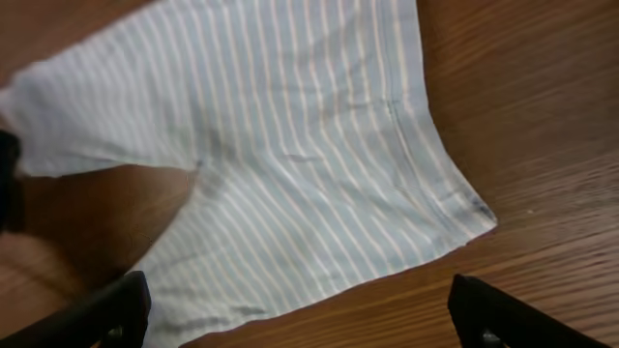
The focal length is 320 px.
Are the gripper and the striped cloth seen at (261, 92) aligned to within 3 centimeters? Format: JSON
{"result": false}
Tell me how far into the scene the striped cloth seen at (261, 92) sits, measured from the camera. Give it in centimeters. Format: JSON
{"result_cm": 20.1}
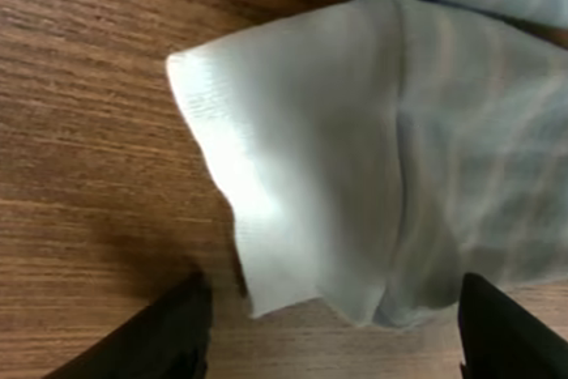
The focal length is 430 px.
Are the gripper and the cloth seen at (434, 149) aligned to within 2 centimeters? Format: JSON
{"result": false}
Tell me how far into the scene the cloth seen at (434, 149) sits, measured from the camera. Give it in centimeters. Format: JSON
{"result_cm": 9.1}
